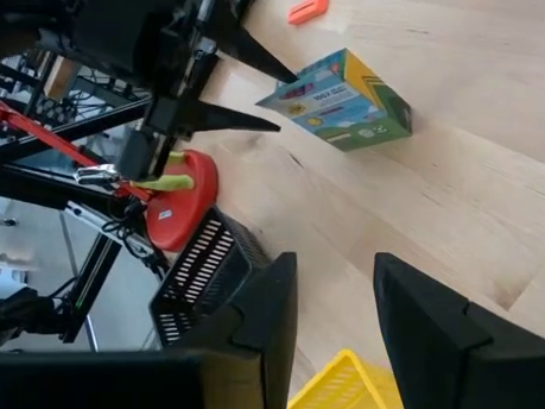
[request] depth of the box at (341, 100)
(Unit: centimeters) Round it. Answer in a sentence.
[reply] The camera sees the box at (341, 100) at a depth of 28 cm.
[request] between the spot at (207, 307) and the spot at (336, 315) which is further from camera
Answer in a sentence.
[reply] Of the spot at (207, 307) and the spot at (336, 315), the one with the larger depth is the spot at (207, 307).
[request] Work out which of the spot at (393, 52) and the spot at (533, 107) is closer to the camera. Answer in a sentence.
[reply] The nearer to the camera, of the spot at (393, 52) and the spot at (533, 107), is the spot at (533, 107).
[request] Quick one: depth of the spot at (536, 18)? (Unit: centimeters) Round it. Tell me briefly.
[reply] The spot at (536, 18) is at a depth of 27 cm.
[request] When you look at this picture and think about how far things are from the camera, which would you say is nearer, the spot at (292, 85) or the spot at (67, 271)? Answer in a sentence.
[reply] The nearer to the camera, of the spot at (292, 85) and the spot at (67, 271), is the spot at (292, 85).
[request] Can you measure the spot at (292, 85) to the box at (341, 100)? (Unit: centimeters) Round it. Answer in a sentence.
[reply] Measured point to point, the spot at (292, 85) and the box at (341, 100) are 4 cm apart.
